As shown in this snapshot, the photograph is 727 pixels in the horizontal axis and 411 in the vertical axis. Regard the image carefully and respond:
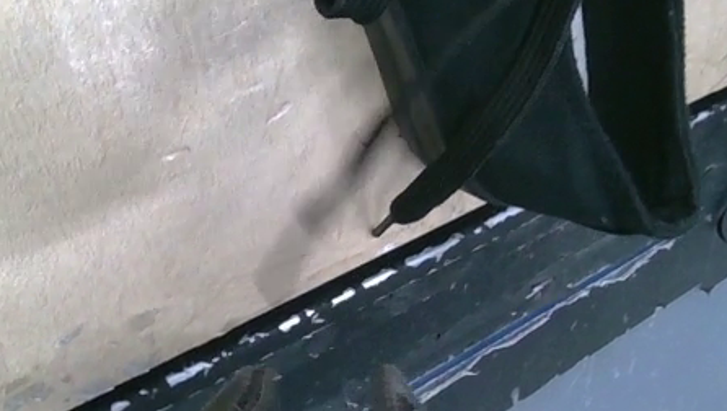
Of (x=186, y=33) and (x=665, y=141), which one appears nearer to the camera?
(x=186, y=33)

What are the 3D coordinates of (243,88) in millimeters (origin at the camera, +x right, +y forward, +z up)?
(-31, 181, 29)

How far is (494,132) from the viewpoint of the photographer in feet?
0.56

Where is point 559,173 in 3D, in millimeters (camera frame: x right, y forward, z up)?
(52, 189, 8)

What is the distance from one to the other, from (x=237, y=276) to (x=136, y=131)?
0.06 metres

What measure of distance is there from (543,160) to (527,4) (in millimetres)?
46

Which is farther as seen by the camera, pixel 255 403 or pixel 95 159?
pixel 95 159

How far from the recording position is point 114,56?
15.9 centimetres

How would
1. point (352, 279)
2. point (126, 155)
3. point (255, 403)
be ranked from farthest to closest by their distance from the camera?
1. point (352, 279)
2. point (126, 155)
3. point (255, 403)

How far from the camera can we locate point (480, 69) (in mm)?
170

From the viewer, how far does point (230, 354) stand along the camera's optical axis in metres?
0.21

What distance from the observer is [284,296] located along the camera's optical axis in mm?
221

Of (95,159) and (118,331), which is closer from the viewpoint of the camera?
(95,159)

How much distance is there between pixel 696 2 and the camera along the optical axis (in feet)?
0.93

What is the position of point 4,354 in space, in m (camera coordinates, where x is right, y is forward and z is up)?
(-0.091, 0.173, -0.038)

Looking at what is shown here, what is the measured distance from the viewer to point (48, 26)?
0.486 feet

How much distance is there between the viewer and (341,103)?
0.20m

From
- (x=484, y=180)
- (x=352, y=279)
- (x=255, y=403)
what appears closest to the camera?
(x=255, y=403)

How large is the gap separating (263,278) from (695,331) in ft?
1.05

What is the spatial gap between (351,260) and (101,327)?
8.2cm

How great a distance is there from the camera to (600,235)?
1.020ft

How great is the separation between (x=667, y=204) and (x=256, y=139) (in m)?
0.12

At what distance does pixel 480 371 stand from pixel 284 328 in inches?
4.30
